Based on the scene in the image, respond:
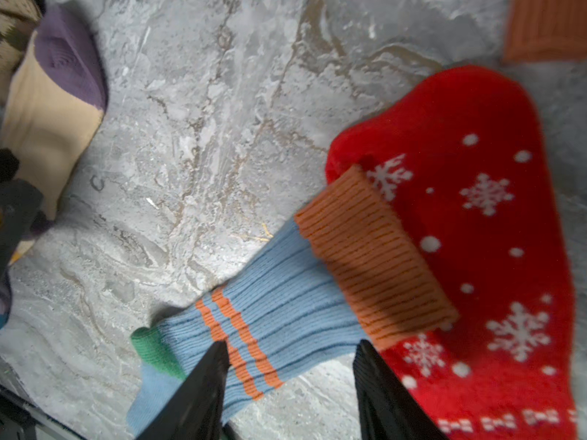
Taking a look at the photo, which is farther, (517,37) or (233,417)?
(233,417)

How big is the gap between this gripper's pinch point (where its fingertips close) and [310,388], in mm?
70

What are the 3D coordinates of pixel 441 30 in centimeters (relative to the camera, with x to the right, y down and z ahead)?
(6.1, -7.3, 10.0)

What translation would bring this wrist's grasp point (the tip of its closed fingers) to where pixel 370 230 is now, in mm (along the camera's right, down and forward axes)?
(32, -45, 11)

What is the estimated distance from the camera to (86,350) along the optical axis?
0.222 metres

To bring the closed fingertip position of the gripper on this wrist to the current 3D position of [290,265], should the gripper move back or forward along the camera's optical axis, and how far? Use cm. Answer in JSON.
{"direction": "forward", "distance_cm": 3.5}

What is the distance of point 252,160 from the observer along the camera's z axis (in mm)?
137

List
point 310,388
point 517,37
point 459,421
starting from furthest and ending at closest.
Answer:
1. point 310,388
2. point 459,421
3. point 517,37

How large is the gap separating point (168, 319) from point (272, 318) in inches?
3.31

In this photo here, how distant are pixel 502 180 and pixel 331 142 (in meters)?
0.070

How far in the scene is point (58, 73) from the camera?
171 mm

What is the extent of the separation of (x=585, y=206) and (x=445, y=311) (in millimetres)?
66

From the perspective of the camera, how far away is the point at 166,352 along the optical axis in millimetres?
177

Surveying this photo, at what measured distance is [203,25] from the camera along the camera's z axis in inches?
5.24

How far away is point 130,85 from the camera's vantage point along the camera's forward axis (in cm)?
15.5

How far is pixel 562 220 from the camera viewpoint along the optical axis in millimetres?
97

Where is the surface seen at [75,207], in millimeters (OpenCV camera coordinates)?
(-168, -9, 191)

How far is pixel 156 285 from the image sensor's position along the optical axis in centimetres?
17.7

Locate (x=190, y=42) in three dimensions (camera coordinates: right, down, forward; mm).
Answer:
(-58, -93, 137)

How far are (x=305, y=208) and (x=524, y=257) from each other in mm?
89

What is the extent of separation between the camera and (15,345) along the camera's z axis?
0.264 metres

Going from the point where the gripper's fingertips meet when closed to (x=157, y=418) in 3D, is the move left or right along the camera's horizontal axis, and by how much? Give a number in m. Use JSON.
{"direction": "left", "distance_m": 0.035}

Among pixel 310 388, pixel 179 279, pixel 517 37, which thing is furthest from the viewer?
pixel 179 279

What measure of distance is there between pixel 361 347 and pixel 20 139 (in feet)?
0.926

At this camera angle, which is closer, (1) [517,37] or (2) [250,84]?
(1) [517,37]

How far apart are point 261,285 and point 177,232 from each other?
67 millimetres
